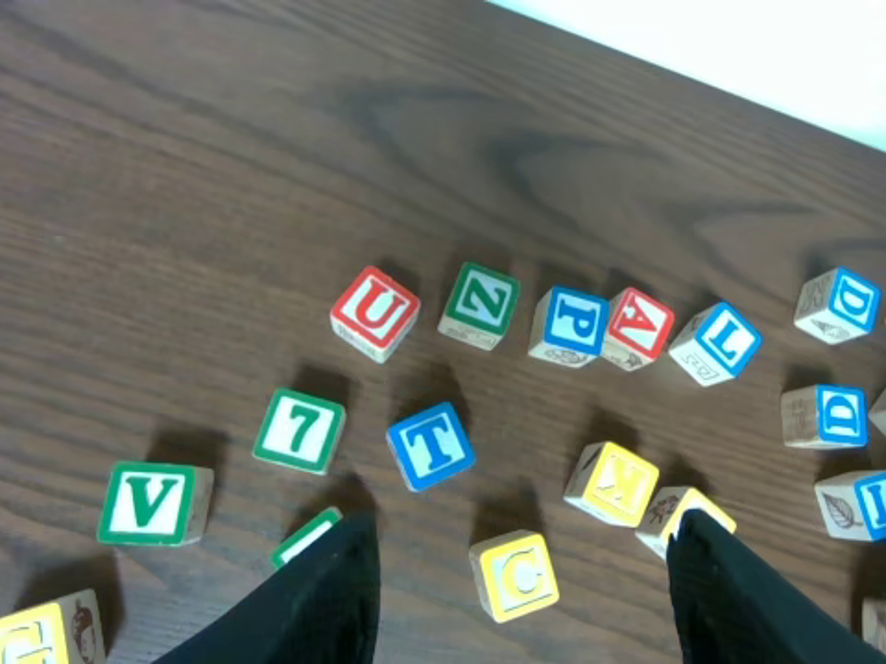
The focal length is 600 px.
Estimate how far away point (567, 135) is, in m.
0.356
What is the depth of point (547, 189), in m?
0.343
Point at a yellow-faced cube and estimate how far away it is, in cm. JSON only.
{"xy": [510, 556], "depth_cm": 25.7}
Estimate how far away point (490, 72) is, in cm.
35.4
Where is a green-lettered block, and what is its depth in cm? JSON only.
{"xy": [298, 441], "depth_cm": 24.8}
